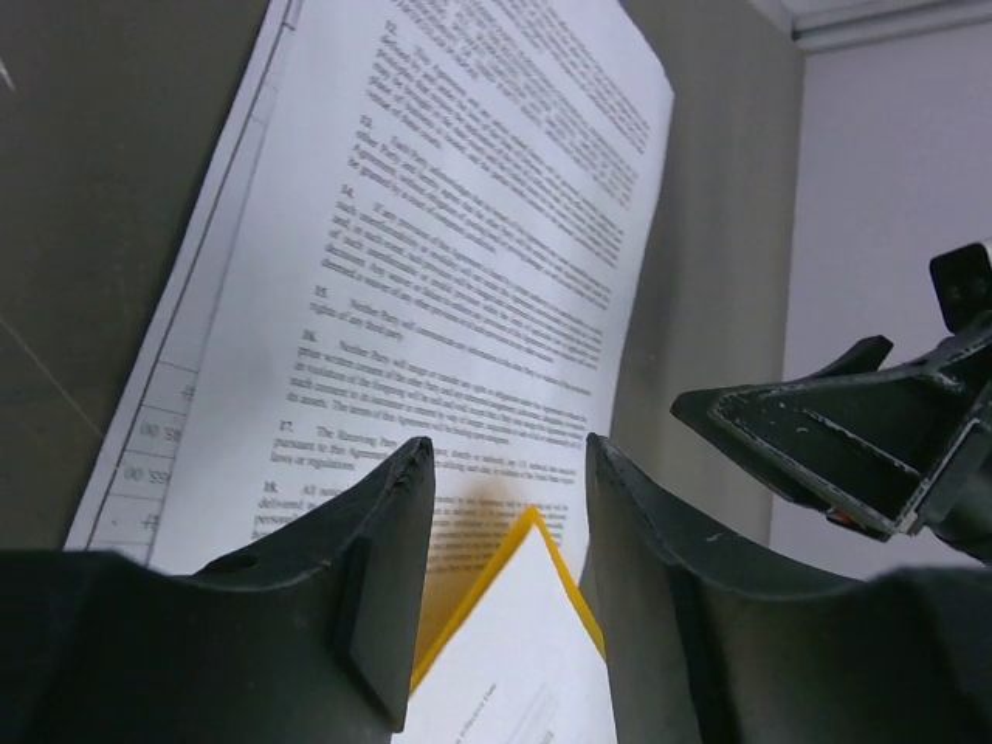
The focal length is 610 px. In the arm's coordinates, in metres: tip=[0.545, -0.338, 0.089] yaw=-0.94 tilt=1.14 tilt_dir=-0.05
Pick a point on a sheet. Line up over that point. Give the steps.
Sheet: pixel (464, 234)
Going straight down, the gripper lands at: (361, 427)
Gap right in the image ~ 0.043 m
Gap up in the image ~ 0.061 m
Image right, in the arm's axes = (cos(yaw), sin(yaw)) = (cos(-0.94), sin(-0.94)) = (0.590, -0.808)
Image up, in the arm's axes = (-sin(yaw), cos(yaw)) = (0.808, 0.590)
Move = gap right * image right + gap up * image up = 0.043 * (0.590, -0.808) + 0.061 * (0.808, 0.590) = (0.075, 0.001) m
Goal = tip + move = (0.545, -0.338) + (0.075, 0.001) = (0.620, -0.337) m
Distance to move = sqrt(0.075**2 + 0.001**2) = 0.075 m
Lined up before moving (within 0.02 m)? 0.075 >= 0.02, so no
